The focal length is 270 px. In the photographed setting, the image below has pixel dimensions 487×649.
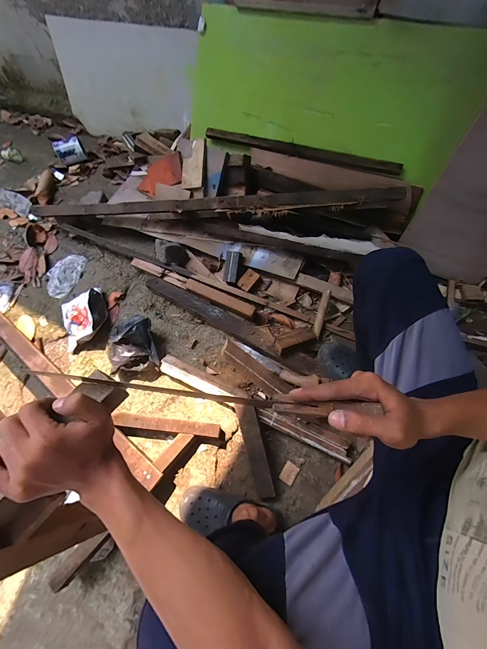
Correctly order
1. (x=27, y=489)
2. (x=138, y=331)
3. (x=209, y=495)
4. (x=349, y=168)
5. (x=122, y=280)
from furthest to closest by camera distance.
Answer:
(x=122, y=280) → (x=349, y=168) → (x=138, y=331) → (x=209, y=495) → (x=27, y=489)

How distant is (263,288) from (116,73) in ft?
4.058

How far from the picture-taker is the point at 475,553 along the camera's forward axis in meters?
0.273

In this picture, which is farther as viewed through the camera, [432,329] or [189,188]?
[189,188]

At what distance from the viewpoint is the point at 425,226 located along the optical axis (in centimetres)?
97.1

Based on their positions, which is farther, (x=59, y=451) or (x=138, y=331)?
(x=138, y=331)

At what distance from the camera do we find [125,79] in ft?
4.078

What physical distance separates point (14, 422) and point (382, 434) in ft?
1.198

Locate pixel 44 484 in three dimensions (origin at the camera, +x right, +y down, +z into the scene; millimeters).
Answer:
(-200, 161, 270)

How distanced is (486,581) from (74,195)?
1.733 metres

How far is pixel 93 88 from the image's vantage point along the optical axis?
1353mm

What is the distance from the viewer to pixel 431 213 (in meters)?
0.939

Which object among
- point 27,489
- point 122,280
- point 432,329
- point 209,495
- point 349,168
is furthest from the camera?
point 122,280

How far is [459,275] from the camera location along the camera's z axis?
1061mm

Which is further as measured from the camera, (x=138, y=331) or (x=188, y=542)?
(x=138, y=331)

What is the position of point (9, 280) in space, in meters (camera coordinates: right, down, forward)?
(-0.980, -0.184, 1.126)

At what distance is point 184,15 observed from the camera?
1.011 m

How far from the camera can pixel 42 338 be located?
1.031m

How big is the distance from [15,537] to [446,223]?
1.312 meters

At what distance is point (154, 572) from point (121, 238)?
1.204 m

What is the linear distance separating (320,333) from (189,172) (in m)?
0.783

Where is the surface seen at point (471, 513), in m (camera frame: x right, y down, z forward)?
(0.258, 0.215, 0.305)

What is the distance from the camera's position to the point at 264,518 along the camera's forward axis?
67.3cm
